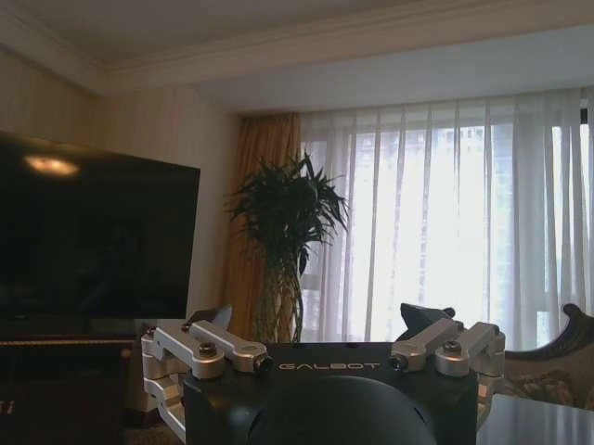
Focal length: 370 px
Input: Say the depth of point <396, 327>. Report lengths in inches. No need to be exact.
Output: 99
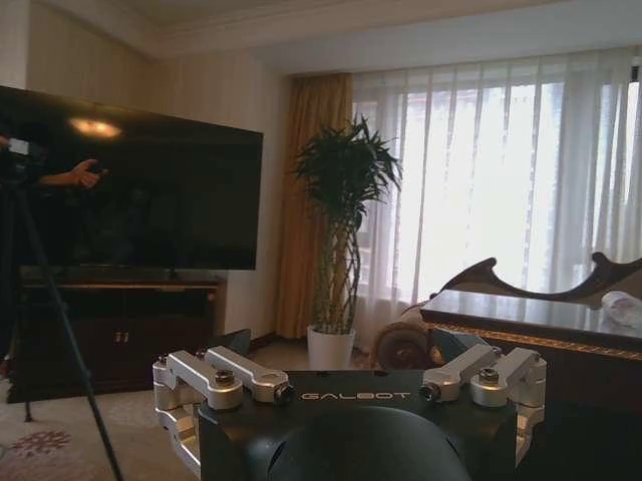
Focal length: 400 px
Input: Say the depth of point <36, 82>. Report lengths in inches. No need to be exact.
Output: 91
